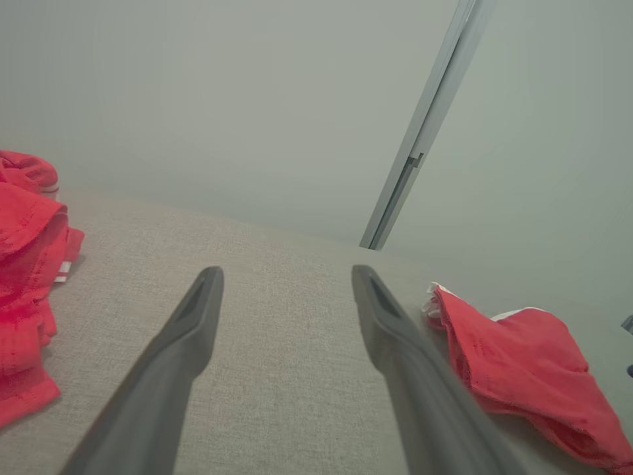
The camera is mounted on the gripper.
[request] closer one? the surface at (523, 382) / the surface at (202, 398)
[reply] the surface at (202, 398)
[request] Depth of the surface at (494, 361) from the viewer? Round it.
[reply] approximately 0.26 m
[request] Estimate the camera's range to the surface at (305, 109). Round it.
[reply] approximately 0.67 m
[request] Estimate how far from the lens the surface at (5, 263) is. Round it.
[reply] approximately 0.20 m
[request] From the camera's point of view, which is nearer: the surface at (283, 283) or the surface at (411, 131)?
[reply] the surface at (283, 283)
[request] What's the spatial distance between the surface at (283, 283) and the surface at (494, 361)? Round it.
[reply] approximately 0.19 m
